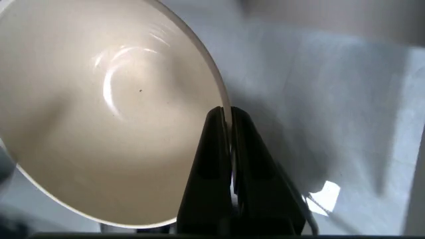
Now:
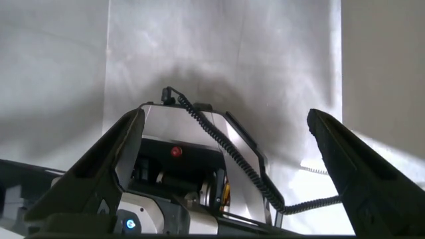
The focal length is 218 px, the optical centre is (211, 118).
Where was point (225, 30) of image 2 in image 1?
[262, 81]
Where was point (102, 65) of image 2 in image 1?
hidden
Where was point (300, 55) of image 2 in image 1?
[352, 129]
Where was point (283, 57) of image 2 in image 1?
[331, 128]
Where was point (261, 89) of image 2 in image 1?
[297, 159]
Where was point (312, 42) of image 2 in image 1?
[370, 118]
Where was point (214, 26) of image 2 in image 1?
[250, 74]
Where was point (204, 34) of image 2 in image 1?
[235, 80]
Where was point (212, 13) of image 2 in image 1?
[249, 58]
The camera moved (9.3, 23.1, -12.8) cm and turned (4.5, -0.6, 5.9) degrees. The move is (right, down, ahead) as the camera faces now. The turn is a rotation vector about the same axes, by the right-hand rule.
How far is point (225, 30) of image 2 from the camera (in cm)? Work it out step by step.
Same point in image 1: (262, 81)
Lens distortion: small
Without the rotation = (262, 81) rotated by (-4.5, 0.6, -5.9) degrees = (261, 93)
Shift in y = 93 - 30 = 63 px
Pixels from centre = 93 - 118 = -25 px
Depth = (focal length * move down - pixels from centre * move ahead) / shift = (218 * 23.1 - (-25) * (-12.8)) / 63 = (5035.8 - 320) / 63 = 4715.8 / 63 = 74.9 cm
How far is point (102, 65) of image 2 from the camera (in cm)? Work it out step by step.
Same point in image 1: hidden, so can't triangulate
Estimated depth ≈ 89.9 cm
